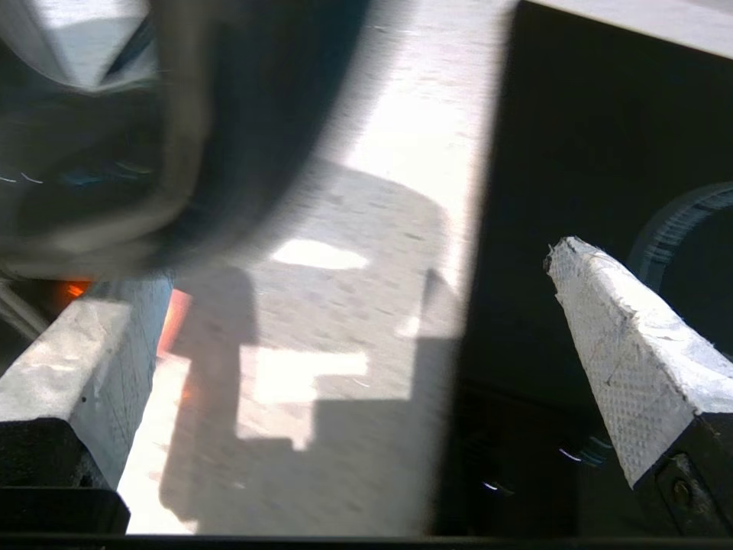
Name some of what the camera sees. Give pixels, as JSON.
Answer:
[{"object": "kettle", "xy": [22, 152]}]

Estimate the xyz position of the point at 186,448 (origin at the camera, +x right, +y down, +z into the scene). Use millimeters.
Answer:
(-53, 51, 140)

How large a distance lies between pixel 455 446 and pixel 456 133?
0.131m

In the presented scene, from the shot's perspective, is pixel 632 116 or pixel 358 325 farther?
pixel 632 116

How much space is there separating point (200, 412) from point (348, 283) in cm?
6.6

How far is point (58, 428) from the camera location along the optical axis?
0.222 feet

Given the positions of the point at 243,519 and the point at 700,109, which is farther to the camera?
the point at 700,109

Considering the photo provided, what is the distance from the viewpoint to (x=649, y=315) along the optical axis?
100 millimetres

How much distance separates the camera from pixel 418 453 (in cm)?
15.3

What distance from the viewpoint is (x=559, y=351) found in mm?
177

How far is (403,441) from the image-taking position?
0.154 meters

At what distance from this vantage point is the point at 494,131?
22.1cm

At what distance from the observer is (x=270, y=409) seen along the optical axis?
150 millimetres

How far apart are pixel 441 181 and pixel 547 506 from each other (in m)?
0.122

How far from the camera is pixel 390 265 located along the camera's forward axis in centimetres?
18.2

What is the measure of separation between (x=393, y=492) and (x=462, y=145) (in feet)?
0.465

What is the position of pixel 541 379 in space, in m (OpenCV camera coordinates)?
(0.058, 0.035, 0.171)

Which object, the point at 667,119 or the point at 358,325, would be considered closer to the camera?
the point at 358,325
